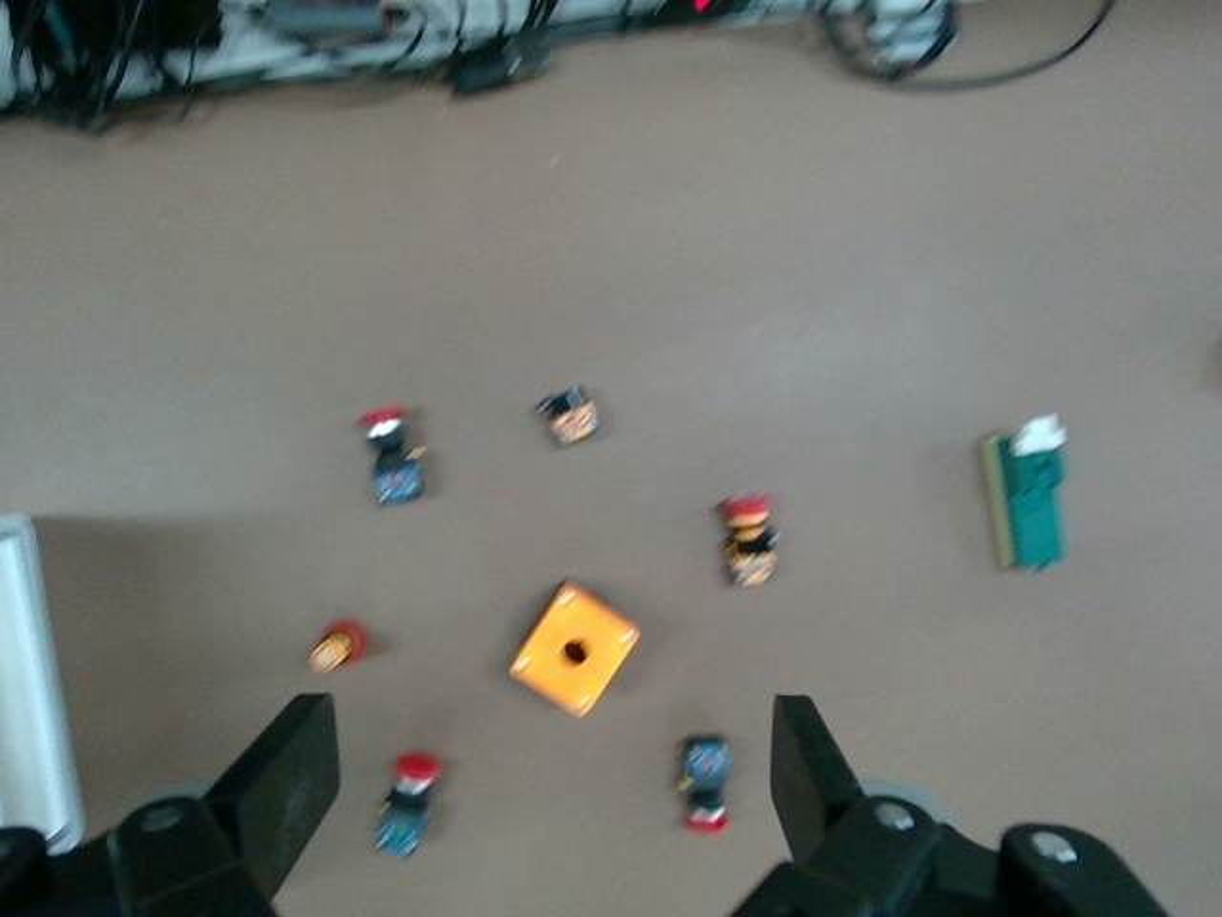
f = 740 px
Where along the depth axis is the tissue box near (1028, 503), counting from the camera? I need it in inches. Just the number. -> 25.8
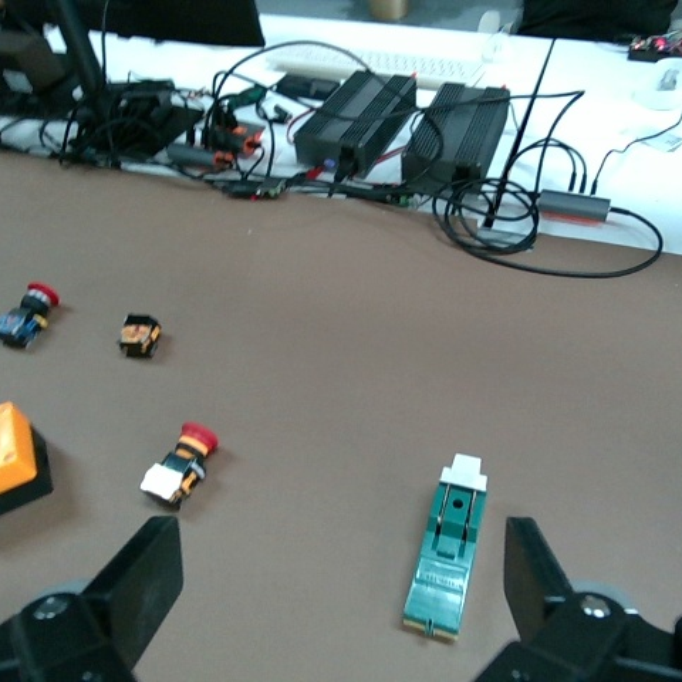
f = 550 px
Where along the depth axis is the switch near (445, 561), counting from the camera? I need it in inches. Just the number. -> 17.2
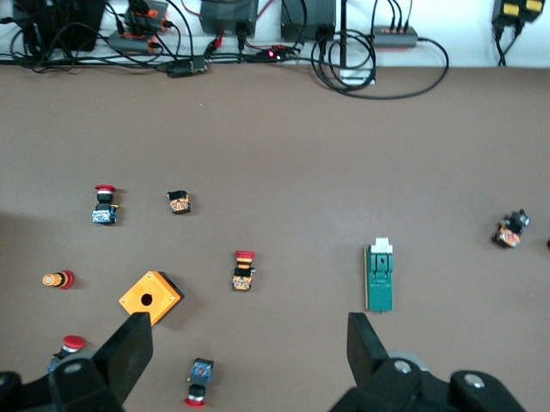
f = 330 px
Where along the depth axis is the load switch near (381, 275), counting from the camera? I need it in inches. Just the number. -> 24.4
